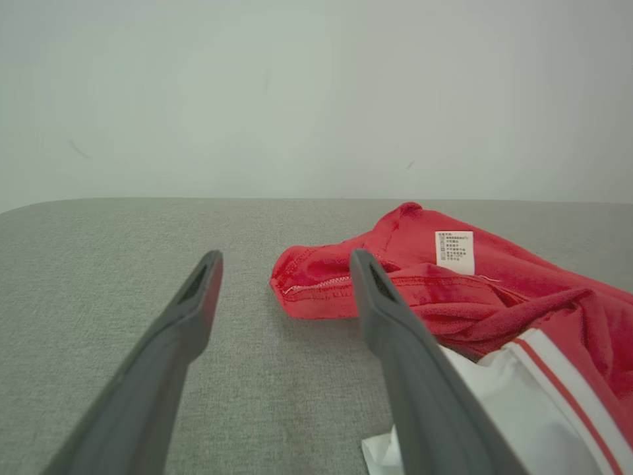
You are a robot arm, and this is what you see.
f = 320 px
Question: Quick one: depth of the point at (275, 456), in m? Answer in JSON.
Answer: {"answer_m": 0.151}

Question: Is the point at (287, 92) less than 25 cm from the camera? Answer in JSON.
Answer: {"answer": false}

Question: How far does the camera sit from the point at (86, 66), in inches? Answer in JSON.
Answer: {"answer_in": 16.2}

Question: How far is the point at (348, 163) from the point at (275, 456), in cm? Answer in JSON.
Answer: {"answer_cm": 47.0}

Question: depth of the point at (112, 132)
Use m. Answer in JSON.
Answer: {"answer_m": 0.462}

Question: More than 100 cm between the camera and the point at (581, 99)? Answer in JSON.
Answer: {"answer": false}

